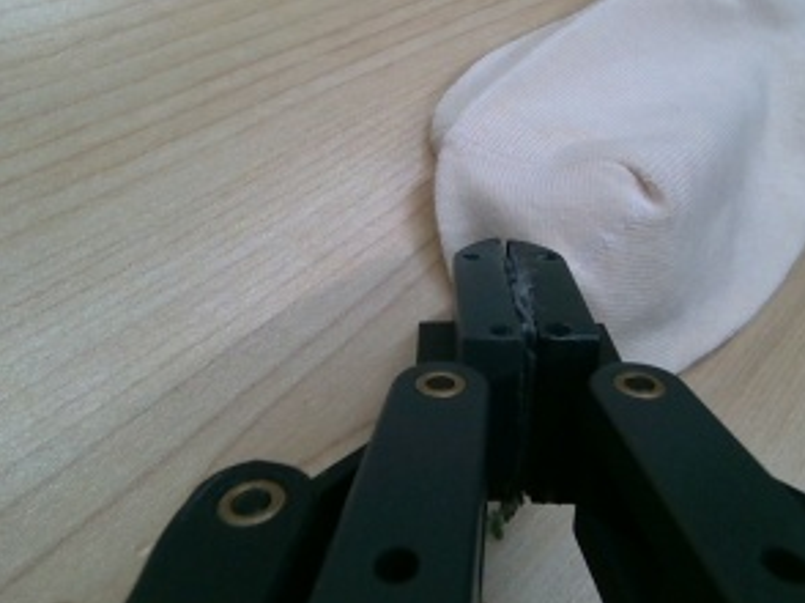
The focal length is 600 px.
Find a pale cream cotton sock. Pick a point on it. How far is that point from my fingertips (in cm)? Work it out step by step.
Where the fingertips would meet: at (494, 322), depth ≈ 11.4 cm
Pale cream cotton sock: at (658, 138), depth ≈ 11.0 cm
Ahead = object depth - fingertip depth = 11.0 - 11.4 = -0.4 cm
Right of the fingertips ≈ 3.0 cm
Down from the fingertips ≈ -3.4 cm
Distance = sqrt(ahead^2 + right^2 + down^2) = sqrt((-0.4)^2 + 3.0^2 + (-3.4)^2) = 4.6 cm
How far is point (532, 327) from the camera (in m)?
0.078
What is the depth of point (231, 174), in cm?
10.7
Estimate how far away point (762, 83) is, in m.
0.157
